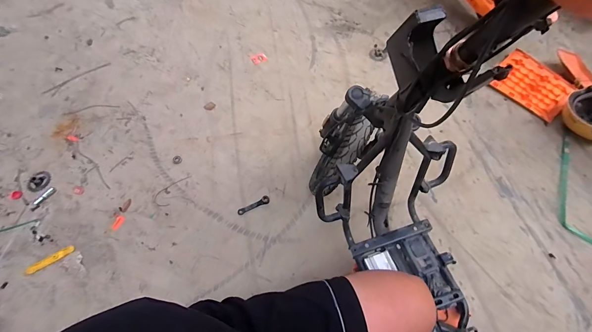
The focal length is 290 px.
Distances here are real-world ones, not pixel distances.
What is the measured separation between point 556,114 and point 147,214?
171.2cm

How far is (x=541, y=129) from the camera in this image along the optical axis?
1.222 m

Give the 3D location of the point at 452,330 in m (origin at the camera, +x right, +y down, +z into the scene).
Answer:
(0.365, 0.386, 0.680)

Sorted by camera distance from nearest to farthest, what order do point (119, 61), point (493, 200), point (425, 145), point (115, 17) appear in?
point (425, 145)
point (493, 200)
point (119, 61)
point (115, 17)

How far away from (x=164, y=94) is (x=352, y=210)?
97.6 cm

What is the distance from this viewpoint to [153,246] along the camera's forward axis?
1.009 meters

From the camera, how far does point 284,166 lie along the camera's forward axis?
3.824 feet

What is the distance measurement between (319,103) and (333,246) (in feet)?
2.078

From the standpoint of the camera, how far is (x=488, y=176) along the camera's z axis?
1139 mm

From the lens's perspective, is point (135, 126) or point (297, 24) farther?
point (297, 24)

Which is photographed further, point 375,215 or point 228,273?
point 228,273

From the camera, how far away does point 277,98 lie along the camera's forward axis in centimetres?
130.1

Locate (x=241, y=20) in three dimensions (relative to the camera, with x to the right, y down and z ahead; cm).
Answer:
(-28.7, -76.9, 153.9)

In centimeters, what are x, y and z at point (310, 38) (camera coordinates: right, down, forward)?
(7.2, -64.9, 148.1)

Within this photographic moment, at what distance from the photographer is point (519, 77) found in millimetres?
1361

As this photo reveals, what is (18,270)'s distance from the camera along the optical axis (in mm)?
957

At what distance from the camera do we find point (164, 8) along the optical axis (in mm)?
1582

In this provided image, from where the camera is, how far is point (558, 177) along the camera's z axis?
44.27 inches

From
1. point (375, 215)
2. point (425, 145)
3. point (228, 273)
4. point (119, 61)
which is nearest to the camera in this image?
point (425, 145)

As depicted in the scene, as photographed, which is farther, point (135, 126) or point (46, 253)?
point (135, 126)

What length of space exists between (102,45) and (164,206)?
961 mm

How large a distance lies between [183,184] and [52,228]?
1.499 feet

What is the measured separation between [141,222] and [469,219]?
1199mm
